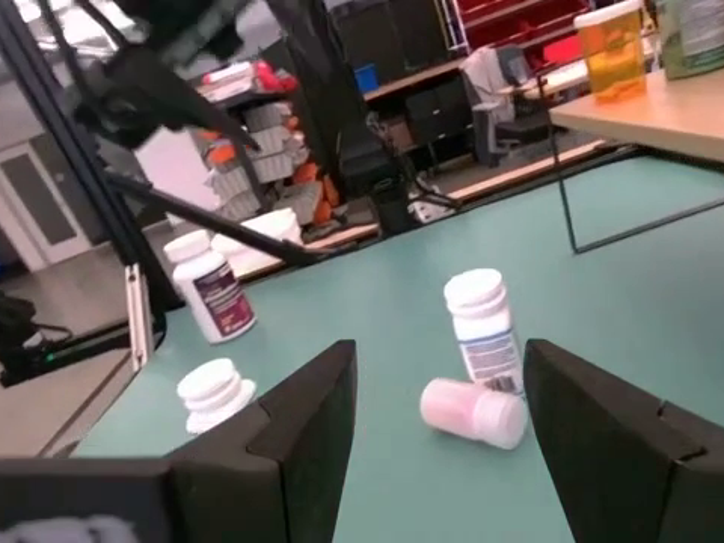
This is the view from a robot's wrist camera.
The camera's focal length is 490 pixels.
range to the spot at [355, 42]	3590 millimeters.
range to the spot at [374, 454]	331 millimeters.
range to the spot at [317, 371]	87 millimeters.
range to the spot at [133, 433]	469 millimeters.
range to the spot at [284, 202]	2820 millimeters.
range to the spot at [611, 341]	344 millimeters.
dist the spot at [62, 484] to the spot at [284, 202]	2844 millimeters.
